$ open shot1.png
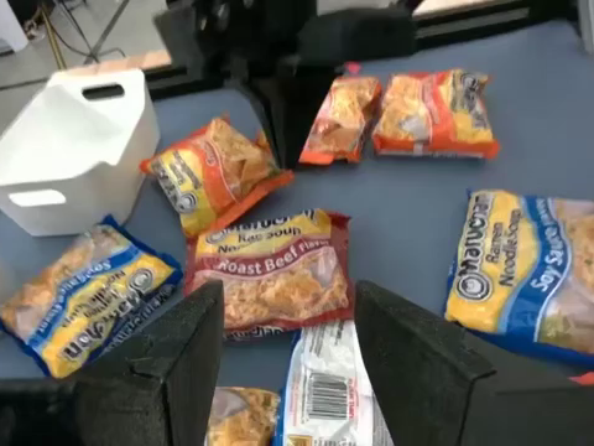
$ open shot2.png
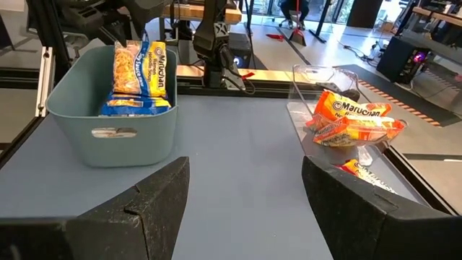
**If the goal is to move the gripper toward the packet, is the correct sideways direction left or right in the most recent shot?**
right

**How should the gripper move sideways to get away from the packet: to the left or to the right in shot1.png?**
right

